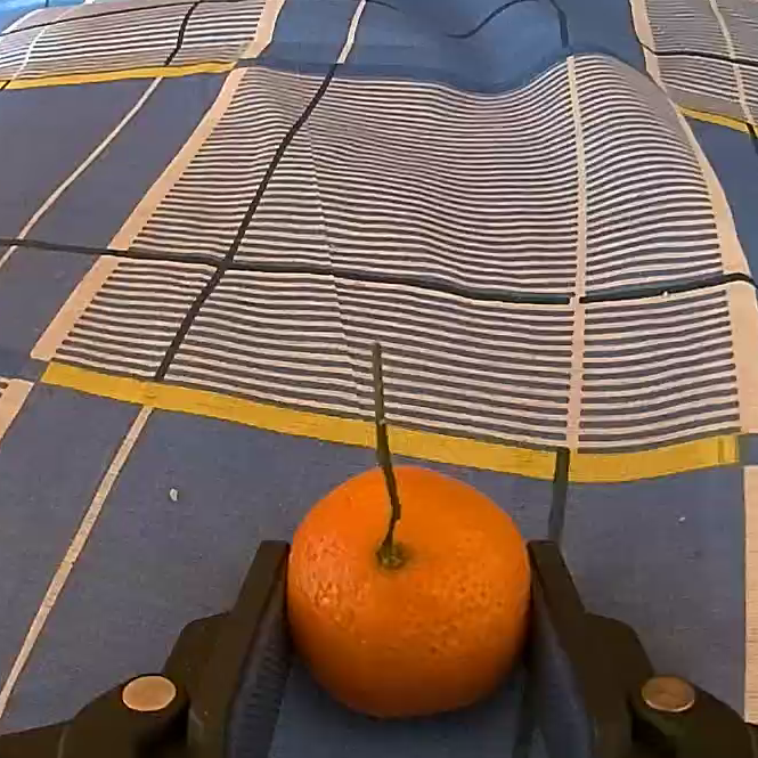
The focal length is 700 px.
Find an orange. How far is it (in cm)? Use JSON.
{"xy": [417, 635], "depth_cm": 9.3}
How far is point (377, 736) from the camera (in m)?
0.104
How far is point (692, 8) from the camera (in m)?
0.275
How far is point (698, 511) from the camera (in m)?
0.124
